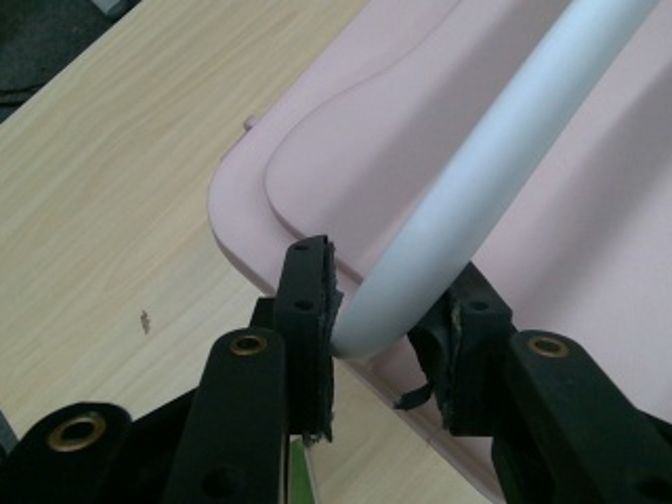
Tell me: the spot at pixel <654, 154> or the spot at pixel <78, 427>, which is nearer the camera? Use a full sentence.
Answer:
In the comparison between the spot at pixel <654, 154> and the spot at pixel <78, 427>, the closer to the camera is the spot at pixel <78, 427>.
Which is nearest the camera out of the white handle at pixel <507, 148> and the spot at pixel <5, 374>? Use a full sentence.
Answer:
The nearer to the camera, of the white handle at pixel <507, 148> and the spot at pixel <5, 374>, is the white handle at pixel <507, 148>.
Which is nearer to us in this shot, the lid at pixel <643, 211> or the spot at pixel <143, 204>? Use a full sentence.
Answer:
Out of the lid at pixel <643, 211> and the spot at pixel <143, 204>, closest to the camera is the lid at pixel <643, 211>.
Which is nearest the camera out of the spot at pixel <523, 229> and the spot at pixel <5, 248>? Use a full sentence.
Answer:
Between the spot at pixel <523, 229> and the spot at pixel <5, 248>, the lens is nearest to the spot at pixel <523, 229>.
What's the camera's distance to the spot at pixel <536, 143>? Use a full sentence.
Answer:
In this image, the depth of the spot at pixel <536, 143> is roughly 0.077 m.
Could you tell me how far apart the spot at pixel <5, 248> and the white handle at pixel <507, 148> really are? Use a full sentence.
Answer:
Measured point to point, the spot at pixel <5, 248> and the white handle at pixel <507, 148> are 0.379 m apart.
